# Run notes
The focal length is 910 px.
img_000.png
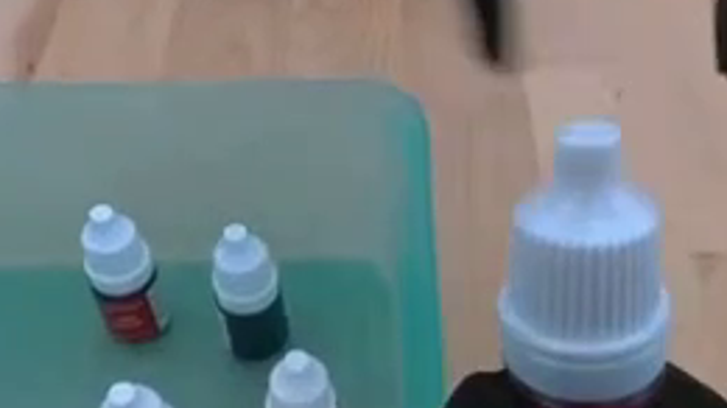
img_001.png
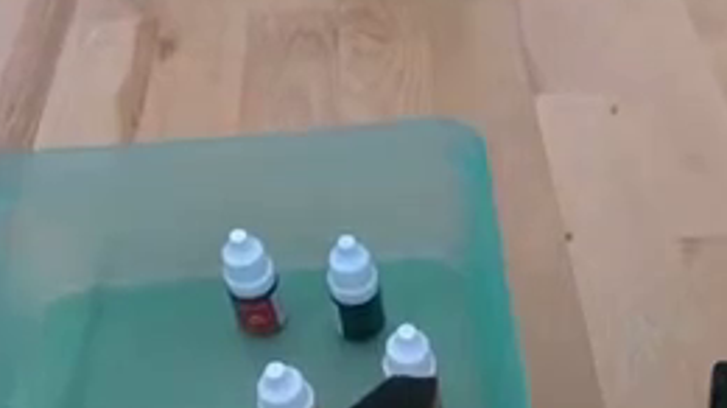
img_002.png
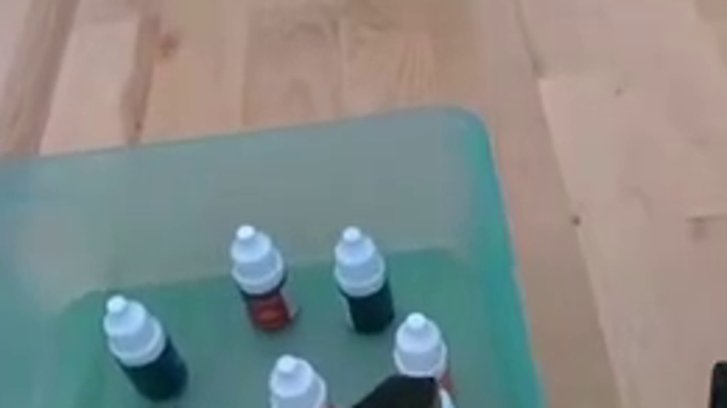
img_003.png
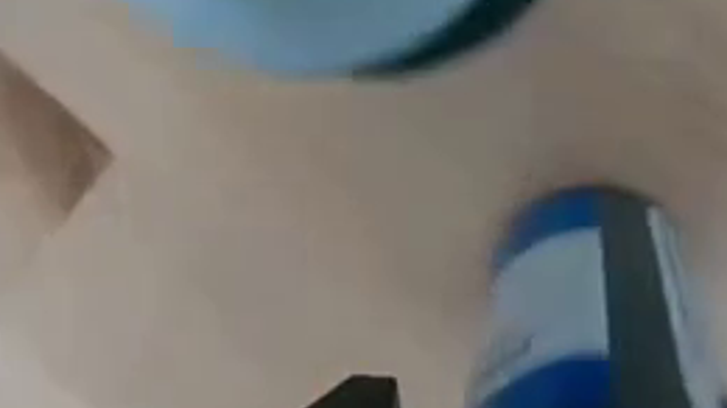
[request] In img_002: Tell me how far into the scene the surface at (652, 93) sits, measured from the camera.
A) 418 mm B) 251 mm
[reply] A) 418 mm
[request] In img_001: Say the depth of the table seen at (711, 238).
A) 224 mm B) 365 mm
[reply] B) 365 mm
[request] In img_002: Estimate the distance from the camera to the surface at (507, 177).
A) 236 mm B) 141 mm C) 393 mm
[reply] C) 393 mm
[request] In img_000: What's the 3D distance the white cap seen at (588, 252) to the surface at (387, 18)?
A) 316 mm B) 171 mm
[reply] A) 316 mm
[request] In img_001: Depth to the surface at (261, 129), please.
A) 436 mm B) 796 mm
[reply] A) 436 mm
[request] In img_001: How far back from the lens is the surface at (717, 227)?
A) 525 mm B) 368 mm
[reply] B) 368 mm
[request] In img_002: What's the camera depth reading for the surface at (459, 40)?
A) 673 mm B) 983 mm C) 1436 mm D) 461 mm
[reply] D) 461 mm
